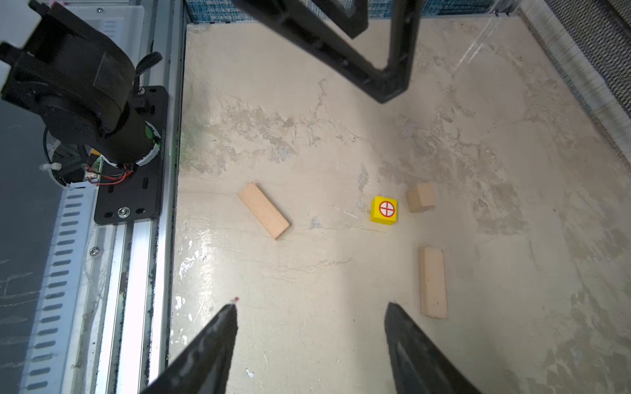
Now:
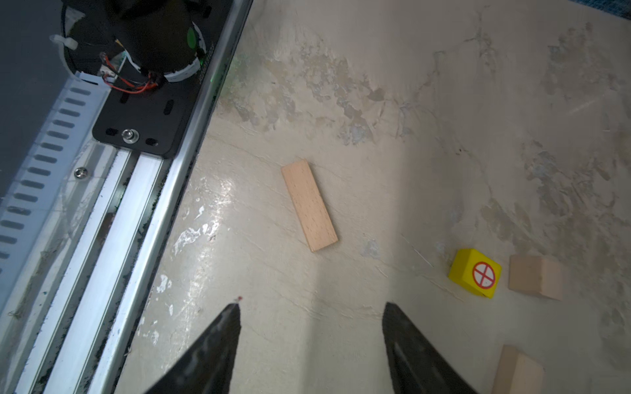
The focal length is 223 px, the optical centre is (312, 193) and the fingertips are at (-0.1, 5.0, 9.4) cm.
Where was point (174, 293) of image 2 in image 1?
[189, 305]
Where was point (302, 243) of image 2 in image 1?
[267, 237]
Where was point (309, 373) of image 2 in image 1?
[298, 318]
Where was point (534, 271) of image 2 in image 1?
[415, 194]
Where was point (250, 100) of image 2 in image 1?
[202, 158]
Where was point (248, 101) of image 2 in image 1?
[201, 159]
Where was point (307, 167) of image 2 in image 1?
[255, 187]
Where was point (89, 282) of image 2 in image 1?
[123, 326]
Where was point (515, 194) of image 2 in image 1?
[397, 152]
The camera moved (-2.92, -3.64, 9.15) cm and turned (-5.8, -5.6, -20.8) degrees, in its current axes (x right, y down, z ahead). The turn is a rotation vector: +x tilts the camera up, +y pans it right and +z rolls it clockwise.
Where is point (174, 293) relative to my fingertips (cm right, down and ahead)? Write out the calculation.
Same point in image 1: (189, 305)
Lens distortion: small
Corrected for the turn = (189, 305) rotated by (5.8, 5.6, 20.8) degrees = (194, 231)
Disparity in y = 231 - 293 = -62 px
Pixels from centre = 231 - 193 = 38 px
Depth = (focal length * move down - pixels from centre * move ahead) / disparity = (223 * (-3.64) - 38 * 9.15) / (-62) = (-811.72 - 347.7) / (-62) = -1159.42 / (-62) = 18.7 cm
Right of the camera ≈ -11.6 cm
Down from the camera ≈ 7.8 cm
Offset = (right, down, depth) - fingertips = (-11.6, 7.8, 18.7) - (-0.1, 5.0, 9.4) = (-11.5, 2.8, 9.3) cm
Between the fingers? no
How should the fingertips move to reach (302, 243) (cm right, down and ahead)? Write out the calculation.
Same point in image 1: (267, 237)
Lens distortion: small
Corrected for the turn = (267, 237) rotated by (5.8, 5.6, 20.8) degrees = (281, 199)
Disparity in y = 199 - 243 = -44 px
Pixels from centre = 199 - 193 = 6 px
Depth = (focal length * move down - pixels from centre * move ahead) / disparity = (223 * (-3.64) - 6 * 9.15) / (-44) = (-811.72 - 54.9) / (-44) = -866.62 / (-44) = 19.7 cm
Right of the camera ≈ -0.8 cm
Down from the camera ≈ 4.1 cm
Offset = (right, down, depth) - fingertips = (-0.8, 4.1, 19.7) - (-0.1, 5.0, 9.4) = (-0.7, -0.9, 10.3) cm
Between the fingers? no
